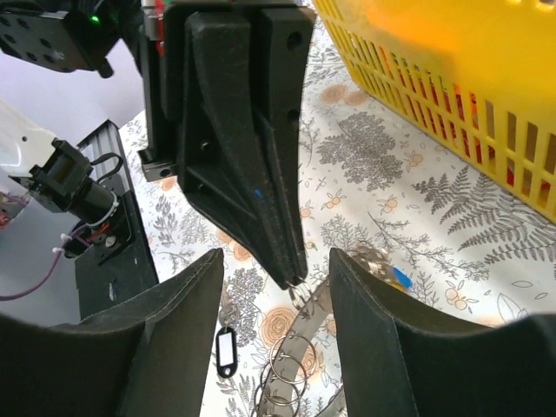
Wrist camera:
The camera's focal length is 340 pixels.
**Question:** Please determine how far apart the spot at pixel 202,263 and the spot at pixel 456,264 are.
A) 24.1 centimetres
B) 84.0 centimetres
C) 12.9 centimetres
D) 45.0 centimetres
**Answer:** A

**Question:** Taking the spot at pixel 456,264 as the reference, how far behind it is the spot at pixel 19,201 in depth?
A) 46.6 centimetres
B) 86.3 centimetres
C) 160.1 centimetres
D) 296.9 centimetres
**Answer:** A

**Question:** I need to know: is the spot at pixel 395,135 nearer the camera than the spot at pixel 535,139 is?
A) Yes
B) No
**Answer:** B

